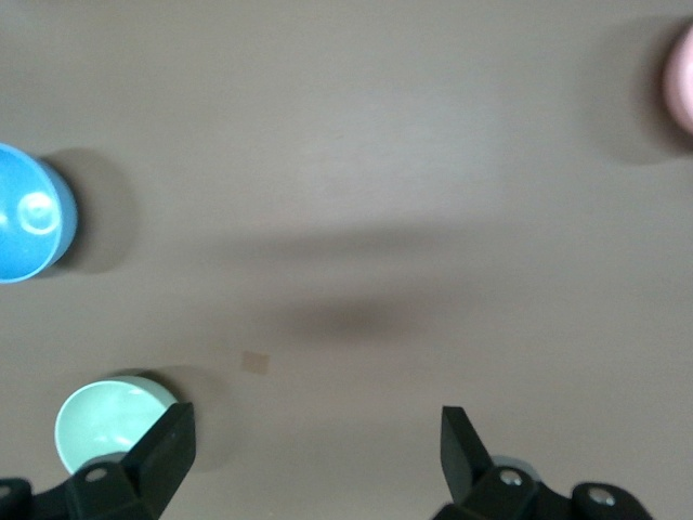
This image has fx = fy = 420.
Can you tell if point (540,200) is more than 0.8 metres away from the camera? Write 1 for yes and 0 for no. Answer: 0
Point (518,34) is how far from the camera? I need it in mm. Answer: 398 millimetres
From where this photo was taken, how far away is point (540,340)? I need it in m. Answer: 0.445 metres
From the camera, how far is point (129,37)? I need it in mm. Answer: 420 millimetres
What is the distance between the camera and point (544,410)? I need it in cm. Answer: 45.7 centimetres
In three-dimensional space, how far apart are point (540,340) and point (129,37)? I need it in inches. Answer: 20.8 inches
